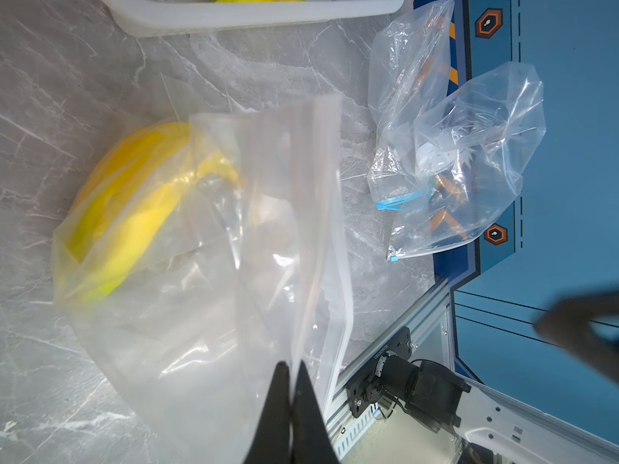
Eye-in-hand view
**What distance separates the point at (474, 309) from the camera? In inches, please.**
27.3 inches.

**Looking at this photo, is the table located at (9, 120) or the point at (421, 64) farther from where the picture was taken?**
The point at (421, 64).

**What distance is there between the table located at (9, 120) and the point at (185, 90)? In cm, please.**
13.9 centimeters.

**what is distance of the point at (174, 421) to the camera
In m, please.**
0.273 meters.

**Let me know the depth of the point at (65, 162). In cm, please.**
20.2 centimeters.

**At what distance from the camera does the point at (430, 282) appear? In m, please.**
0.655 meters.

